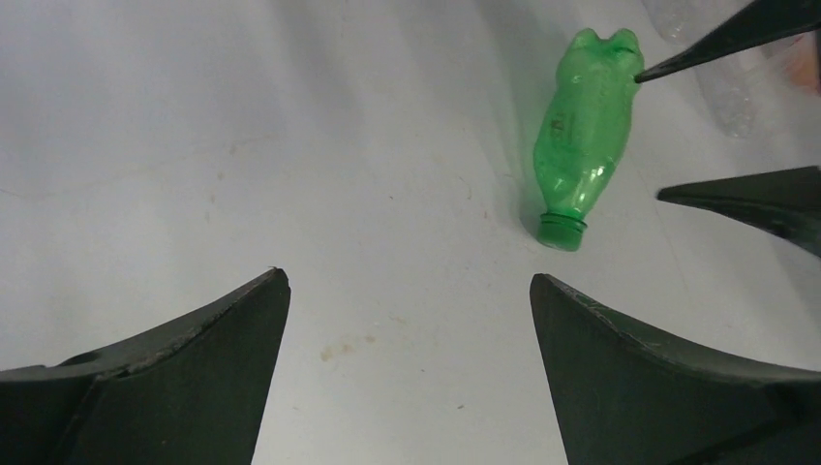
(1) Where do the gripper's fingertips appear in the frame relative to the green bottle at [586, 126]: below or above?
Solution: In the frame, the gripper's fingertips are below the green bottle at [586, 126].
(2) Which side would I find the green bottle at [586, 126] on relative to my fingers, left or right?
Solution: Looks like right.
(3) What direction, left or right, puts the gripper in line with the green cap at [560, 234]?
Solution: Looks like right.
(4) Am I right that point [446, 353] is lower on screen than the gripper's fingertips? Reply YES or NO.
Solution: YES.
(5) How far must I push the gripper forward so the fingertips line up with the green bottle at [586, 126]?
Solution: The green bottle at [586, 126] is 15.0 cm ahead.
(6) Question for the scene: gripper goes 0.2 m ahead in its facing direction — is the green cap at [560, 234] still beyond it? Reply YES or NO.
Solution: NO
